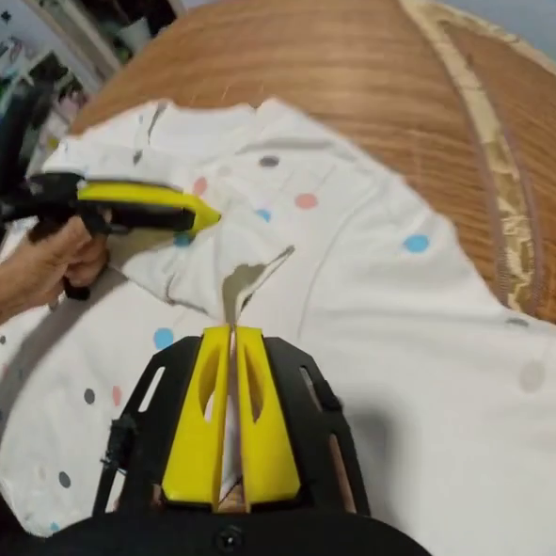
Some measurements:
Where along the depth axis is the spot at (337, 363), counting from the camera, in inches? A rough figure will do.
about 8 in
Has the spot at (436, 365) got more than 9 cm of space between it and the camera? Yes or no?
yes
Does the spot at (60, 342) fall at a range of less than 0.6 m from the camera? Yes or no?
yes
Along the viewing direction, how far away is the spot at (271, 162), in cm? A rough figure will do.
about 34 cm
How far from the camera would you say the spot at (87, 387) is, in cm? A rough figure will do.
about 26 cm
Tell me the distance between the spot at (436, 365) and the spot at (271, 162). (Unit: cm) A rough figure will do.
about 30 cm
